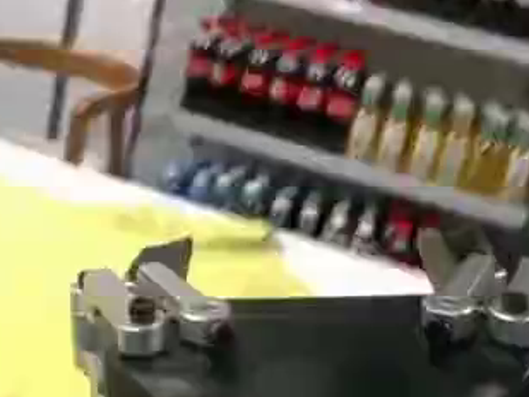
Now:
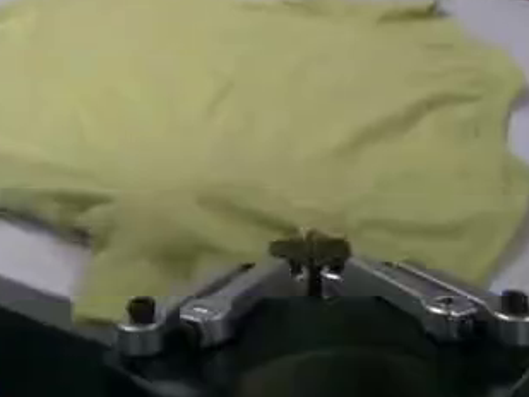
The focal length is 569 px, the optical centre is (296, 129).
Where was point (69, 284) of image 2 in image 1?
out of view
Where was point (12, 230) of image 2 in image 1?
out of view
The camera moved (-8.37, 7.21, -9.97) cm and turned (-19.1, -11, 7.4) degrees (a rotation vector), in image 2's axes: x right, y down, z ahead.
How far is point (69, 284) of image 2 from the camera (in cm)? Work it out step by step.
In image 1: out of view, so can't triangulate
Estimated depth ≈ 27.2 cm
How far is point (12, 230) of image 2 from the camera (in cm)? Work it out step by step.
In image 1: out of view, so can't triangulate
Estimated depth ≈ 30.4 cm
